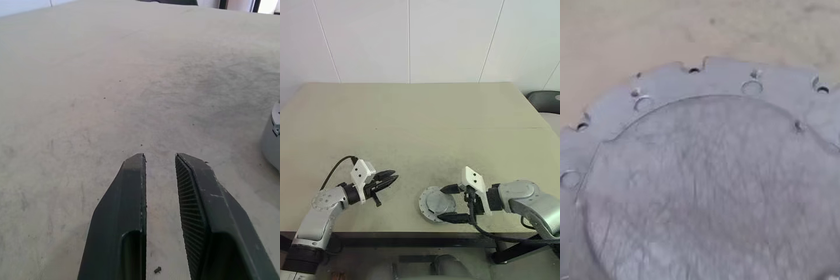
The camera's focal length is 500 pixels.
Q: Estimate the camera's range to the lid at [716, 257]. (Unit: mm)
A: Around 96 millimeters.
Q: Estimate the camera's range to the surface at [839, 246]. (Unit: mm)
A: Around 98 millimeters.
Q: Estimate the camera's range to the surface at [688, 1]. (Unit: mm)
A: Around 198 millimeters.
Q: Estimate the camera's range to the surface at [744, 155]. (Unit: mm)
A: Around 109 millimeters.
Q: Estimate the camera's range to the surface at [833, 88]. (Unit: mm)
A: Around 125 millimeters.
Q: Estimate the camera's range to the surface at [824, 225]. (Unit: mm)
A: Around 101 millimeters.
